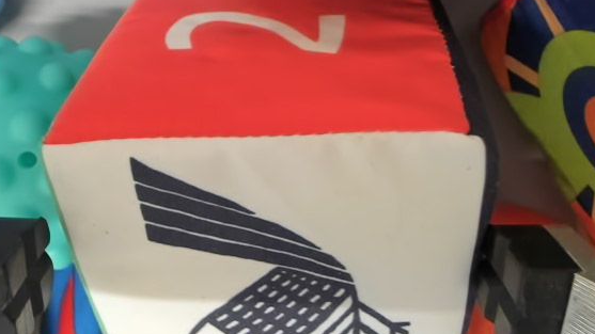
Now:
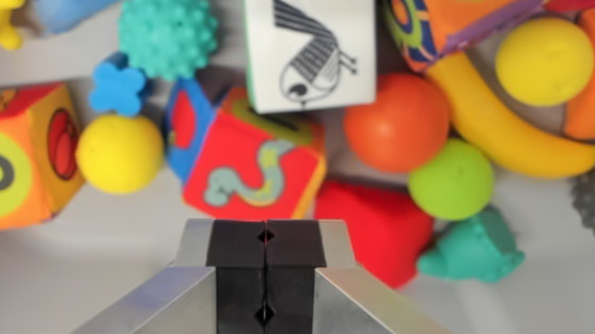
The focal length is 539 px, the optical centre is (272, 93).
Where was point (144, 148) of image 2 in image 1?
out of view
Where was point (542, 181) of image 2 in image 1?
out of view
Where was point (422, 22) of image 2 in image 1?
out of view
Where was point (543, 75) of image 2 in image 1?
out of view
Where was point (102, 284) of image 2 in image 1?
out of view
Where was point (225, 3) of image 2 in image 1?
hidden
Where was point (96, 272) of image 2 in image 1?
out of view
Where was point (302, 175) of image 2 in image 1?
out of view
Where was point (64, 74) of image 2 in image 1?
out of view
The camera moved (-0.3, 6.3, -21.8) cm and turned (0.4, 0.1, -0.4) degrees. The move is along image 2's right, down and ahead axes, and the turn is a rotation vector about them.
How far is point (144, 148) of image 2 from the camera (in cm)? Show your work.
In image 1: out of view, so can't triangulate
Estimated depth ≈ 39.1 cm
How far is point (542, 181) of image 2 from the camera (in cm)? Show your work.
In image 1: out of view, so can't triangulate
Estimated depth ≈ 44.0 cm
